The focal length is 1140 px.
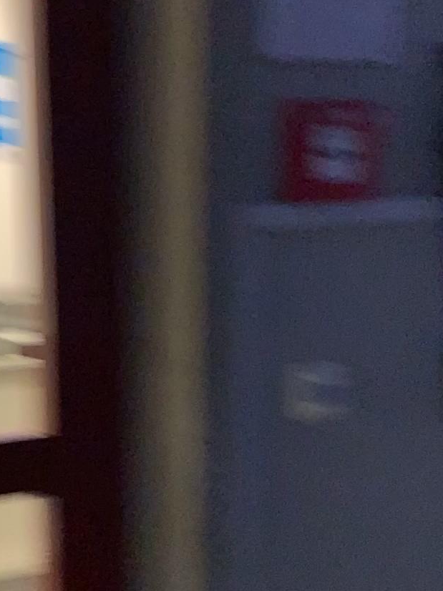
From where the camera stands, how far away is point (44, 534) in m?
1.65

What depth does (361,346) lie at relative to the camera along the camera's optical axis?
1773mm

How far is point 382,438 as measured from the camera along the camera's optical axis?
1829 millimetres

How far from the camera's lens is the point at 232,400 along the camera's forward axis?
1.66 metres

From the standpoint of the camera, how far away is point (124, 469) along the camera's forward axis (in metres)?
1.62

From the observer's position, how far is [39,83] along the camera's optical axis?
155 centimetres

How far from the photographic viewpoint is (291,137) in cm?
165

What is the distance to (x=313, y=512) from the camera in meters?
1.78

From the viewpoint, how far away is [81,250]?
160cm

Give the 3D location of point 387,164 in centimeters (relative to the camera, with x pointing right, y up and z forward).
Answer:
(25, 19, 173)

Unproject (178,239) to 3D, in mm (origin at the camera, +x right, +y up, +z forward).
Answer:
(-58, 74, 1538)

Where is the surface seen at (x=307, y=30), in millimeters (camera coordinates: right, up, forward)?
(118, 367, 1642)
